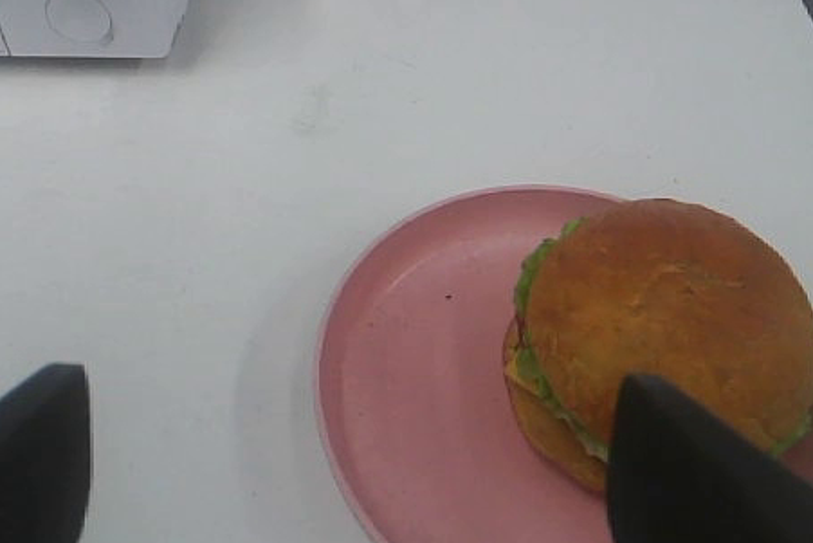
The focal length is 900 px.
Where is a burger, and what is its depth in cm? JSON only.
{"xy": [666, 338], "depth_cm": 29.6}
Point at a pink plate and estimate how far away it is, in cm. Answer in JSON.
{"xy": [415, 410], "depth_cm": 37.9}
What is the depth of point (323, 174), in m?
0.48
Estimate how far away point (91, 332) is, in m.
0.41
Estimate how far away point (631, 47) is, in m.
0.55
